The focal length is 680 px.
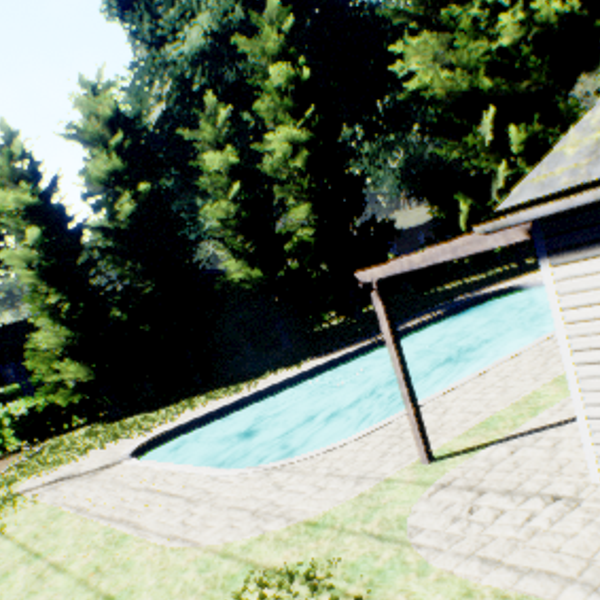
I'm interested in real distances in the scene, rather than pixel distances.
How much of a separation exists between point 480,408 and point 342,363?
43.6 ft

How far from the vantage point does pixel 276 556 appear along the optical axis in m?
8.72

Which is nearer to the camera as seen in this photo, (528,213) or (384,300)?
(528,213)

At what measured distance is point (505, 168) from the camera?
112 ft

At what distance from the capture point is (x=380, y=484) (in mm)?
10273

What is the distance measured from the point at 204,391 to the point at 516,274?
57.5 ft

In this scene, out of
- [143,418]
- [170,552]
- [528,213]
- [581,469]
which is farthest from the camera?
[143,418]

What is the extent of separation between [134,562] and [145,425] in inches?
553

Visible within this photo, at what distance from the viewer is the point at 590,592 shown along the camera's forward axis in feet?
18.6

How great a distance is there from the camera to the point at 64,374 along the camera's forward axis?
27073mm

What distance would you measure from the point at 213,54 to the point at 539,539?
38285 mm

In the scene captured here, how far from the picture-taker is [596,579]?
19.2 feet

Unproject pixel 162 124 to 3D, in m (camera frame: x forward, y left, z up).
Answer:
(43.26, 8.16, 10.09)

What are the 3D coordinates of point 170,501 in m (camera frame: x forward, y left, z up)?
(13.09, 2.56, -4.05)

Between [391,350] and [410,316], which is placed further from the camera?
[410,316]

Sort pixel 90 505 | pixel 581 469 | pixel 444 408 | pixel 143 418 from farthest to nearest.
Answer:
pixel 143 418
pixel 90 505
pixel 444 408
pixel 581 469

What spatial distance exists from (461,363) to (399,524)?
20.7 metres

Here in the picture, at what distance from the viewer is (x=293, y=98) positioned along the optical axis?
37191 mm

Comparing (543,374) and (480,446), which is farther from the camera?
(543,374)

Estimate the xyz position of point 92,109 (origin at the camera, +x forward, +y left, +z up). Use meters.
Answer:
(30.45, 8.63, 7.66)

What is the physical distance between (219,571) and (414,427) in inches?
149

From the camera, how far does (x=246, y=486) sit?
40.8 ft

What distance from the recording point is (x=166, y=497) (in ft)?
44.3
